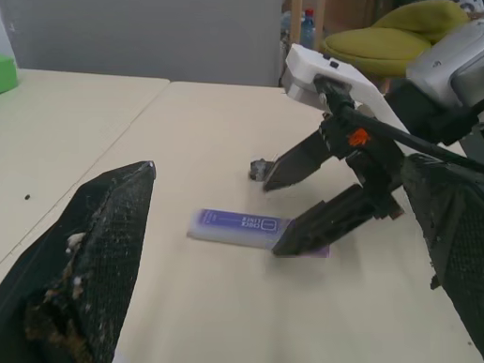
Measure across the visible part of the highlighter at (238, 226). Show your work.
Physical size ≈ 2.5 cm
Edges: (236, 245), (240, 214)
Size in the image = √((240 − 236)² + (245 − 214)²) = 31 px
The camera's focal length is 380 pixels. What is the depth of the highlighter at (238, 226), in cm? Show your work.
Depth = focal length × physical size ÷ size in the image = 380 × 2.5 ÷ 31 = 30.6 cm
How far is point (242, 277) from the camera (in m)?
0.276
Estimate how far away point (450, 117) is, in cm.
23.3
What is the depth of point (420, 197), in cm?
9.2
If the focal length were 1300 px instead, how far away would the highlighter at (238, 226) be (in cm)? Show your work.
Depth = focal length × physical size ÷ size in the image = 1300 × 2.5 ÷ 31 = 104.8 cm
